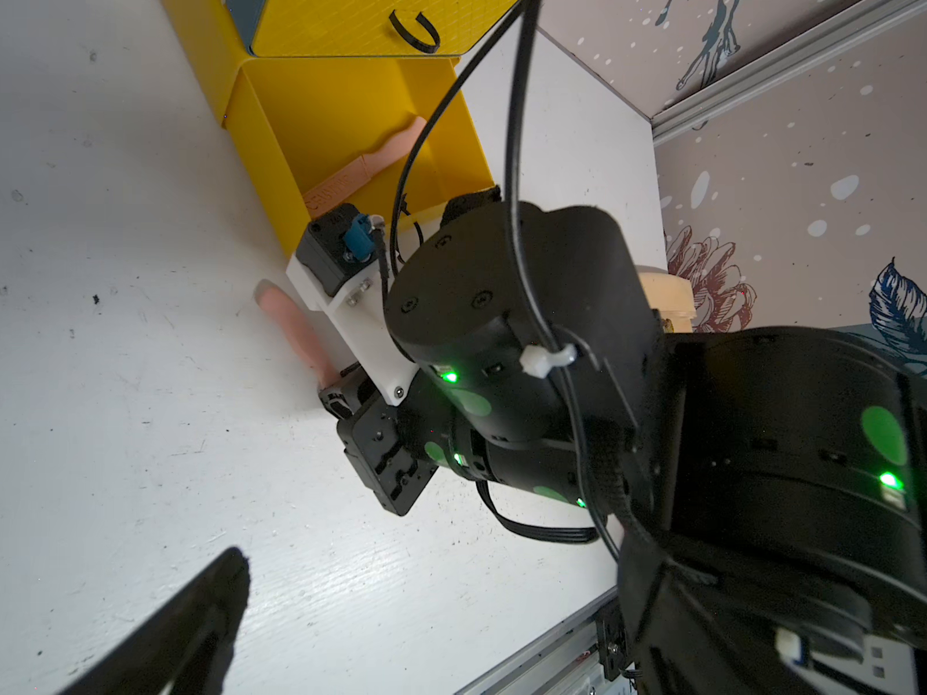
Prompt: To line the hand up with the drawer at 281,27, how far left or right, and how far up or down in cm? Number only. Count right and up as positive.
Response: [-7.9, +13.2]

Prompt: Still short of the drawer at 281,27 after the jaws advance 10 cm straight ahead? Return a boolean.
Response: true

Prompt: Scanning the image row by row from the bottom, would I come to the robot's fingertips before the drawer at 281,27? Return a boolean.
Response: true

